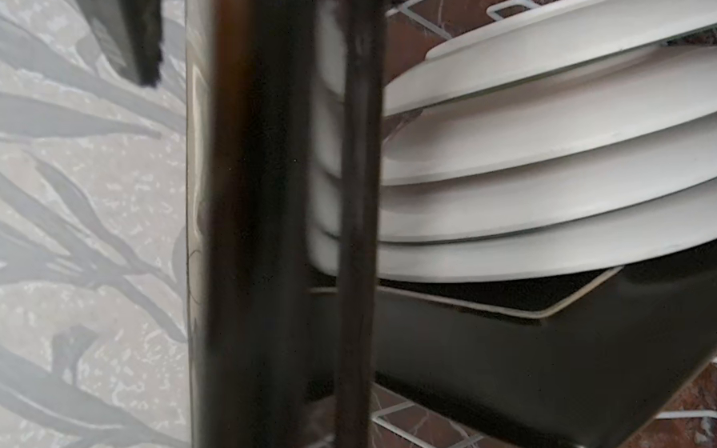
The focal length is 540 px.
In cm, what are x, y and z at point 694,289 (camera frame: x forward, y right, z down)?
(18.9, 11.0, 2.1)

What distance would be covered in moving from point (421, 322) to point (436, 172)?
0.060m

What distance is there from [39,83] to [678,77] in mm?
465

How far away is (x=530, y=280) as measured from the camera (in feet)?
0.665

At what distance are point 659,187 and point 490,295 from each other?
0.068 metres

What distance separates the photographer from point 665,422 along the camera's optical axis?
0.323 m

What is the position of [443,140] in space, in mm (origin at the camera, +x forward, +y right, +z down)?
(230, 34, -32)

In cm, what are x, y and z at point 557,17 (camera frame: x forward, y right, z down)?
(23.3, 8.0, -7.8)

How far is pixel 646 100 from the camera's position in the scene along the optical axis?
20.4 cm

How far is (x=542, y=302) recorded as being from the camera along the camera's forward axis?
18.8 centimetres

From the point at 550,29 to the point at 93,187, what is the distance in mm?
407

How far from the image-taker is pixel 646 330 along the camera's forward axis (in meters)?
0.171

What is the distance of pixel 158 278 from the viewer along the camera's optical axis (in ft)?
1.672

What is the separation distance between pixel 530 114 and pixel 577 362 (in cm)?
9.1

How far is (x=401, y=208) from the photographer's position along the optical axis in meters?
0.243

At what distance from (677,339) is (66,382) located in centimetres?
47.4

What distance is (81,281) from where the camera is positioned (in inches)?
18.43

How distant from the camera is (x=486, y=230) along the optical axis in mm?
213
